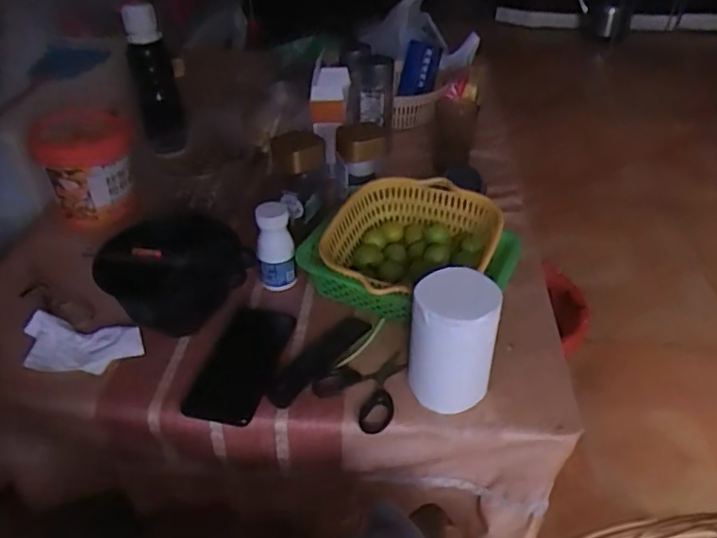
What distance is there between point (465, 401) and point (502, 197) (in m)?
0.417

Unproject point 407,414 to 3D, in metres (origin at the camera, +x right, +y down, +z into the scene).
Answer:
(0.049, 0.148, 0.598)

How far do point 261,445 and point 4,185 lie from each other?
622mm

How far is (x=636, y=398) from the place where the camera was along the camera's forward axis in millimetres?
1130

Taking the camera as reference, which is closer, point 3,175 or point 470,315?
point 470,315

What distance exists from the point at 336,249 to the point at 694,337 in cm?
97.1

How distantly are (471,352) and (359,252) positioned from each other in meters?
0.235

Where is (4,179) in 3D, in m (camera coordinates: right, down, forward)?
(-0.545, -0.137, 0.905)

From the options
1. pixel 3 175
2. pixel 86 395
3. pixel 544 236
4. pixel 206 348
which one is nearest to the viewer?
pixel 86 395

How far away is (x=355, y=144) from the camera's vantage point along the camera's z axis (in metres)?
0.774

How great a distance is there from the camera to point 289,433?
1.974 ft

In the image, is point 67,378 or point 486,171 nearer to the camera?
point 67,378

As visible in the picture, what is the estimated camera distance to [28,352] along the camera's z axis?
0.649 meters

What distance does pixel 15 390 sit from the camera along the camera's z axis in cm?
62.5

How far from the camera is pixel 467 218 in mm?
762

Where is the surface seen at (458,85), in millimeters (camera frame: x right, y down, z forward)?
(204, -372, 1192)

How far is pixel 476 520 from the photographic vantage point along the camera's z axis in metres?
0.635

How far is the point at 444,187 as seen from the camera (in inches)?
29.87

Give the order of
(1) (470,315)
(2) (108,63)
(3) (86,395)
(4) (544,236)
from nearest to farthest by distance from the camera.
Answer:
(1) (470,315) < (3) (86,395) < (2) (108,63) < (4) (544,236)

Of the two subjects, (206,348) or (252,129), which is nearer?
(206,348)

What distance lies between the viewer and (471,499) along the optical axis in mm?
636

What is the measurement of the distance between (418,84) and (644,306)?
733 millimetres

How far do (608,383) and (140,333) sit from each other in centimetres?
87.2
